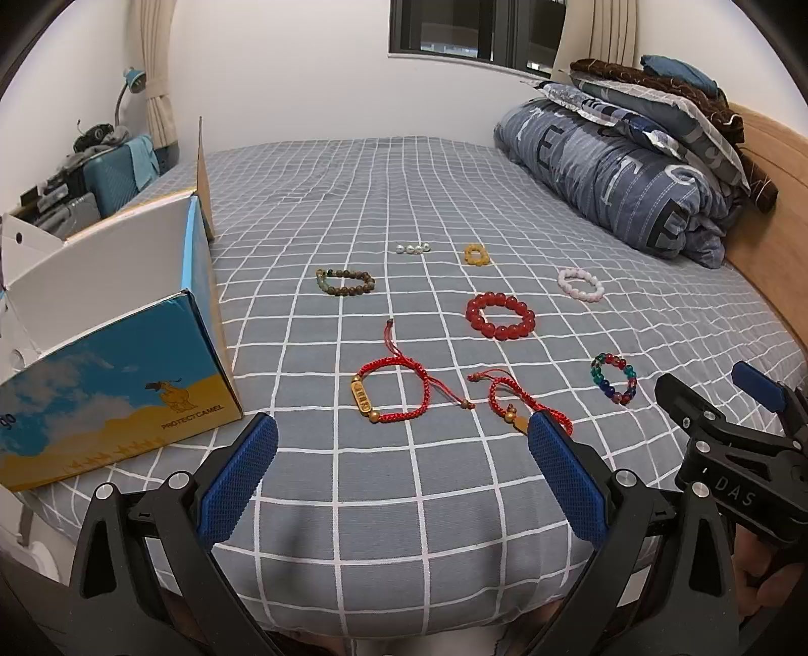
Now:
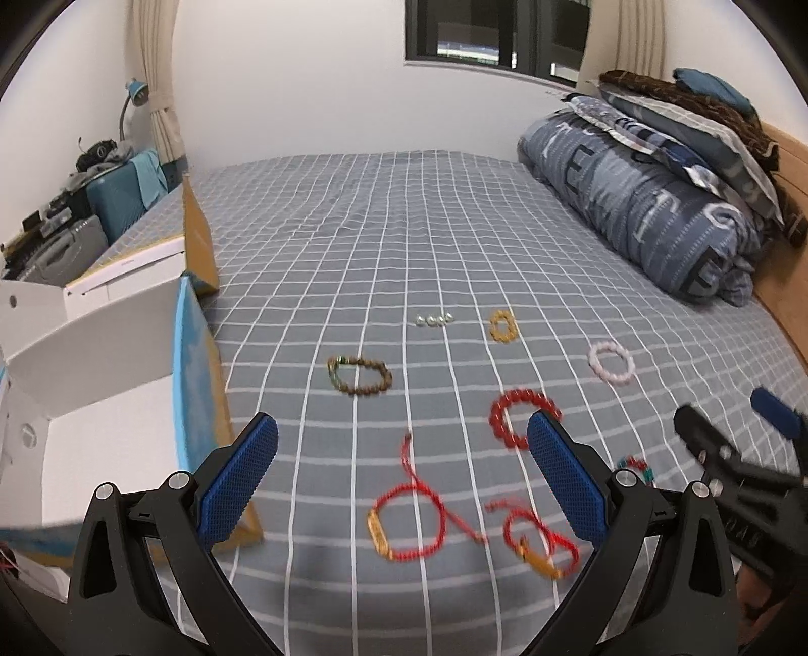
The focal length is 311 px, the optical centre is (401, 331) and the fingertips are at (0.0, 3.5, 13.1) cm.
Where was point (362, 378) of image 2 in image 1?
[347, 283]
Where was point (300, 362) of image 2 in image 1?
[290, 277]
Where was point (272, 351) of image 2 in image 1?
[264, 272]
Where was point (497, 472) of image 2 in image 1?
[476, 352]
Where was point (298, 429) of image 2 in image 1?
[286, 320]
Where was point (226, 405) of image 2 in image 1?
[219, 312]
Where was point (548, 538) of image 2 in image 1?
[535, 409]
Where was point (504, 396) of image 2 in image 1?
[479, 297]
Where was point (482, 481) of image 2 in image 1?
[463, 359]
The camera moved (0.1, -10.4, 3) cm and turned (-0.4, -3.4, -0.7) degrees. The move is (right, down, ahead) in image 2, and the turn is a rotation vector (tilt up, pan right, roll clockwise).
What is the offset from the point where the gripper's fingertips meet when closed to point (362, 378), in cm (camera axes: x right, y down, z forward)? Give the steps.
Match in image 1: (347, 283)
Lens distortion: small
With the camera's turn undone = (347, 283) rotated by (0.4, 3.4, 0.7) degrees = (366, 281)
Shift in y = 281 − 378 = -97 px
Pixels from centre = 281 − 331 = -50 px
Depth = (focal length × move down − pixels from centre × move ahead) ÷ shift = (311 × (-10.4) − (-50) × 3) ÷ (-97) = (-3234.4 − (-150)) ÷ (-97) = -3084.4 ÷ (-97) = 31.8 cm
Right of the camera = (x − centre x) × depth ÷ focal length = (362 − 401) × 31.8 ÷ 311 = -4.0 cm
Down from the camera = (y − centre y) × depth ÷ focal length = (378 − 331) × 31.8 ÷ 311 = 4.8 cm
From the fingertips = (right, down, depth) − fingertips = (-4.0, 4.8, 31.8) − (0.0, 3.5, 13.1) = (-4.0, 1.3, 18.7) cm
Between the fingers? no
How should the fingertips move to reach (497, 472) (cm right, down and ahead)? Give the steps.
Match in image 1: (476, 352)
Lens distortion: too large to triangulate
Depth ≈ 24.0 cm
Right of the camera ≈ 8.2 cm
Down from the camera ≈ 12.2 cm
From the fingertips = (right, down, depth) − fingertips = (8.2, 12.2, 24.0) − (0.0, 3.5, 13.1) = (8.2, 8.7, 10.9) cm
Between the fingers? no
